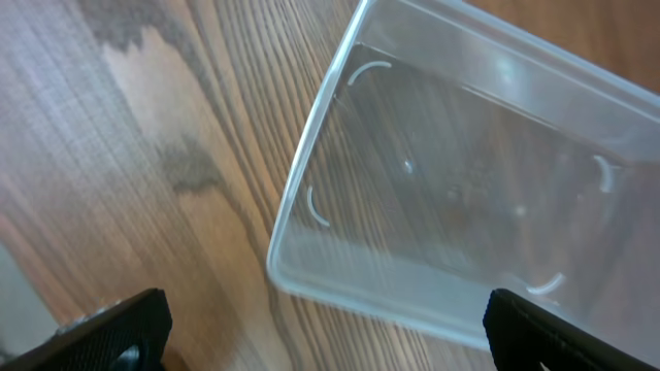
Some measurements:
Euclidean distance to the container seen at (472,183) from fingertips - 25.1 cm
